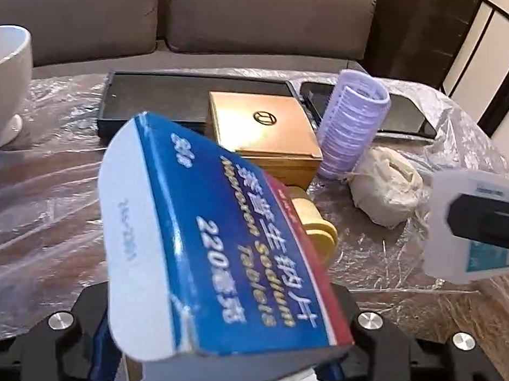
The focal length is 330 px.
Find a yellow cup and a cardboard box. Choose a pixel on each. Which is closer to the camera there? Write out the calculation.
Yellow cup: at (320, 232), depth ≈ 15.3 cm
Cardboard box: at (265, 128), depth ≈ 17.8 cm
Comparison: 15.3 < 17.8
Closer: yellow cup
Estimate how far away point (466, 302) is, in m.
0.163
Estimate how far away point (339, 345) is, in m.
0.063
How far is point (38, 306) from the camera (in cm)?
13.8
